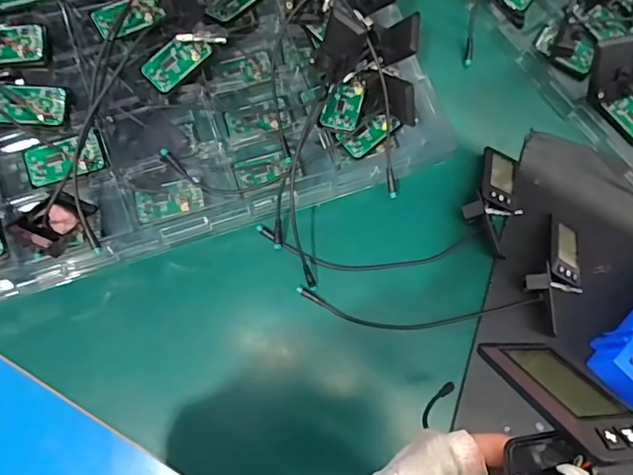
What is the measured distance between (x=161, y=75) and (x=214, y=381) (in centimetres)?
34.0

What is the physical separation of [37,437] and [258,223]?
1052 millimetres

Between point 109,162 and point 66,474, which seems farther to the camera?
point 66,474

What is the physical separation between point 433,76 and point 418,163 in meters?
0.124

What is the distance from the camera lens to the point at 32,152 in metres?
0.514

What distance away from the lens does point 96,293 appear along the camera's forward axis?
0.556m

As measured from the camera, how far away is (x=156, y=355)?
0.541 meters

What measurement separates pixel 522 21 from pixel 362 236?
0.366 meters

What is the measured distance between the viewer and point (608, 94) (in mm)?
600

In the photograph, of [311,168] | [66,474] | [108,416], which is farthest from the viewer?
[66,474]

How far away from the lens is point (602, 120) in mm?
614

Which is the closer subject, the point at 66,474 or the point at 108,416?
the point at 108,416

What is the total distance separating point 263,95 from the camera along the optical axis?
0.619m

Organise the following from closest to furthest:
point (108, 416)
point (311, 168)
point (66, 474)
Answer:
point (108, 416) < point (311, 168) < point (66, 474)

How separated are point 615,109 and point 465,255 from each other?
27.6 centimetres

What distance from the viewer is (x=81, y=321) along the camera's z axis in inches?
21.61

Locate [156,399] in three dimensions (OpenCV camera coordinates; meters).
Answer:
(-0.170, 0.171, 0.526)

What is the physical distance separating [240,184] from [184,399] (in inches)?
9.65

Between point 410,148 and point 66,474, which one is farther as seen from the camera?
point 66,474

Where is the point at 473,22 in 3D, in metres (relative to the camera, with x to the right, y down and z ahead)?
(0.205, -0.280, 0.650)

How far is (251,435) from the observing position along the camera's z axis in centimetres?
54.4

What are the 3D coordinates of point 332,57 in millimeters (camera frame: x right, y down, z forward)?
(18, -196, 544)

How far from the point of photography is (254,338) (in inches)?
22.29
